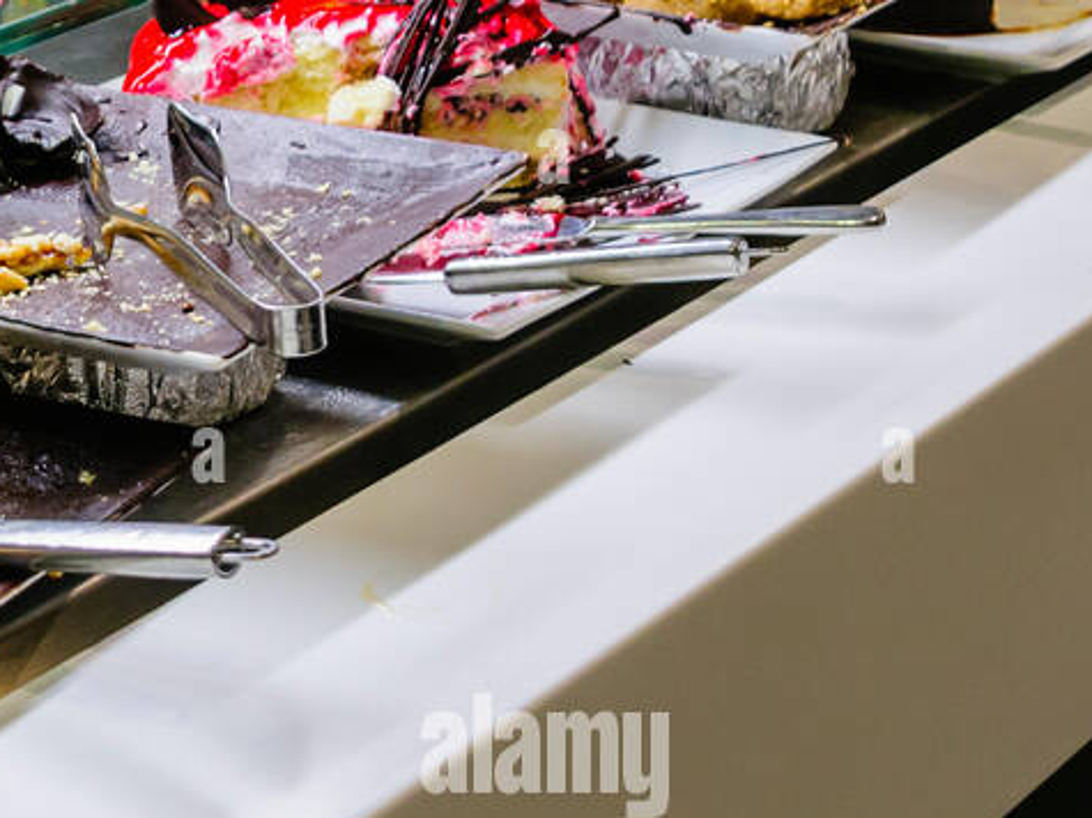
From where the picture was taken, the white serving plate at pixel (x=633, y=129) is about 1.8 meters away.
